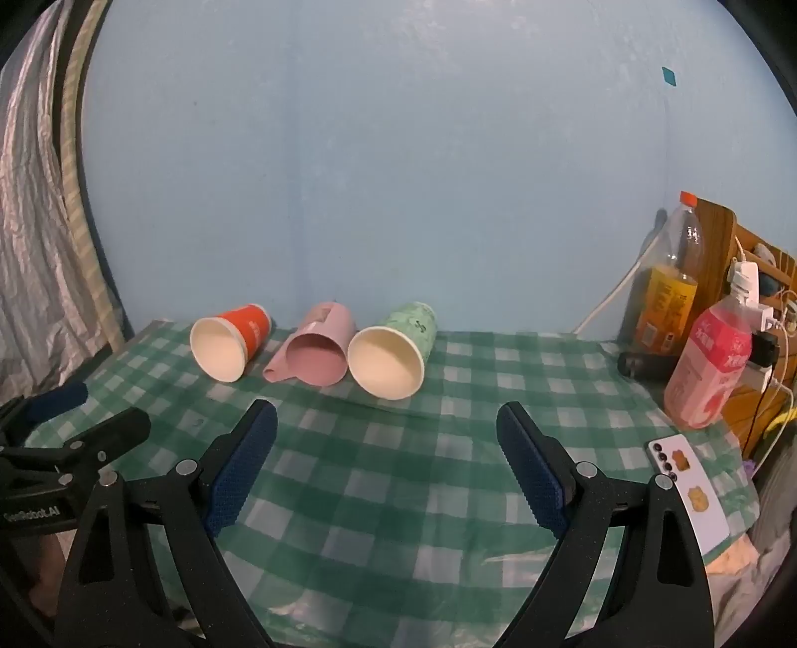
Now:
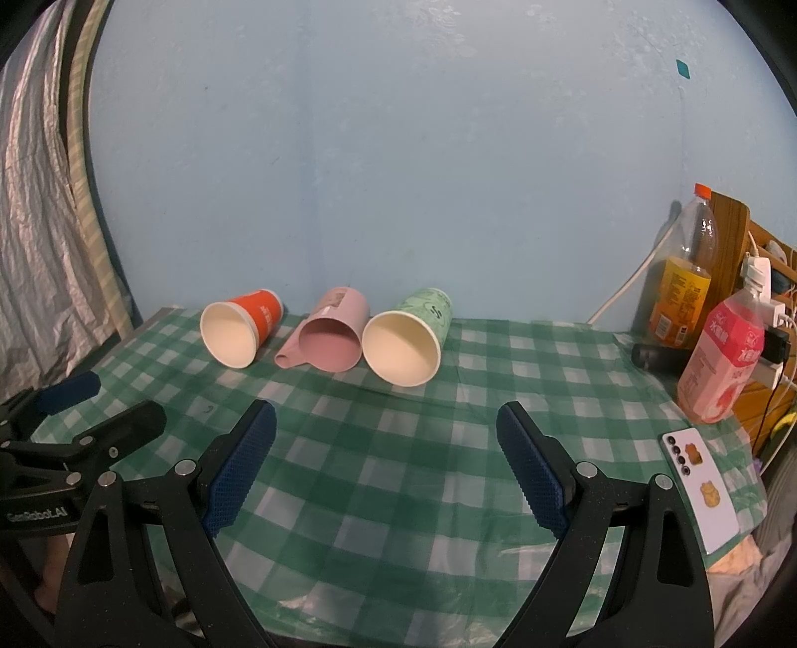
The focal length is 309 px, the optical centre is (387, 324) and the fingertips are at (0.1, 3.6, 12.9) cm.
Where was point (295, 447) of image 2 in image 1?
[283, 459]
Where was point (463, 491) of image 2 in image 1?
[446, 501]
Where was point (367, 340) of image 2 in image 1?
[353, 354]
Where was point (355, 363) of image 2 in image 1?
[341, 377]
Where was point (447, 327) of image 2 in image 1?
[431, 341]
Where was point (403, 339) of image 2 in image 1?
[388, 353]
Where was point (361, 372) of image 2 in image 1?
[347, 386]
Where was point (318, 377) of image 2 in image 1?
[305, 391]
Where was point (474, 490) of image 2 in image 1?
[458, 500]
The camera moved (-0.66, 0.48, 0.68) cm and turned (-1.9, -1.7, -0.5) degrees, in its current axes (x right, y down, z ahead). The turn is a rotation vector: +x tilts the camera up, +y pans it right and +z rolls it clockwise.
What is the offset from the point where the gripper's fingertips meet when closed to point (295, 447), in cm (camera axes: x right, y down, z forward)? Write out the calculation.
Match in image 1: (283, 459)
Lens distortion: too large to triangulate
Depth ≈ 25.6 cm
Right of the camera ≈ -8.3 cm
Down from the camera ≈ 11.1 cm
Offset = (right, down, depth) - fingertips = (-8.3, 11.1, 25.6) - (0.1, 3.6, 12.9) = (-8.4, 7.5, 12.7) cm
Between the fingers? no
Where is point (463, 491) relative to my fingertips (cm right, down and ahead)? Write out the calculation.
Match in image 1: (446, 501)
Lens distortion: too large to triangulate
Depth ≈ 21.5 cm
Right of the camera ≈ 6.1 cm
Down from the camera ≈ 13.3 cm
Offset = (right, down, depth) - fingertips = (6.1, 13.3, 21.5) - (0.1, 3.6, 12.9) = (6.0, 9.7, 8.6) cm
Between the fingers? no
